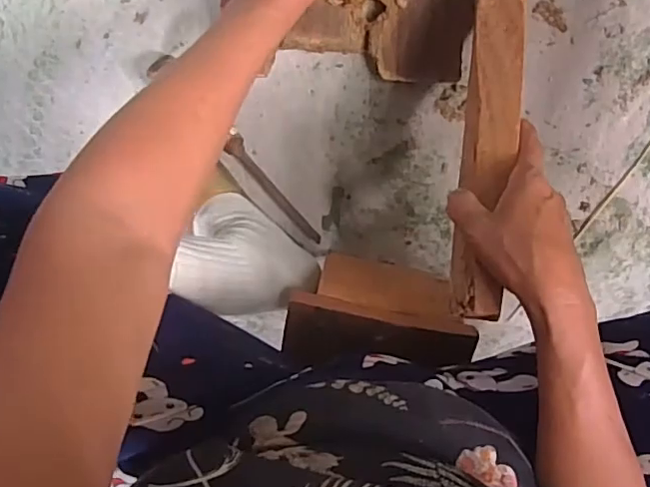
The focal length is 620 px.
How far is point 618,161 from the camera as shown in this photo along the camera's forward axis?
0.558 meters

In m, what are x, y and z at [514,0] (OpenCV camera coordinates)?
(0.146, -0.189, 0.439)

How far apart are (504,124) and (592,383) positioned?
190mm

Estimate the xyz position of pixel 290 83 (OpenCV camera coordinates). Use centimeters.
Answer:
(-3.3, -14.8, 55.9)

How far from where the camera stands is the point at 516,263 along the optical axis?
0.366 m

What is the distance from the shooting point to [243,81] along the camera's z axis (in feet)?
1.268

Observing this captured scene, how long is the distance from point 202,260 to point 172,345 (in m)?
0.097

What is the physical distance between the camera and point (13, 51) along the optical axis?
1.826 feet

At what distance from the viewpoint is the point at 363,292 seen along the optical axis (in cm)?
54.7

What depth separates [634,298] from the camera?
1.994 feet

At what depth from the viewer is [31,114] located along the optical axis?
1.916 feet

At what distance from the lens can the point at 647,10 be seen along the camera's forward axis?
0.496 meters

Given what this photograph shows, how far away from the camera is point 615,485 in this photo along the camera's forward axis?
0.341m

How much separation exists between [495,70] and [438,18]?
4.39 inches

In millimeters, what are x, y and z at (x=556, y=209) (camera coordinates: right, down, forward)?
(152, -22, 387)
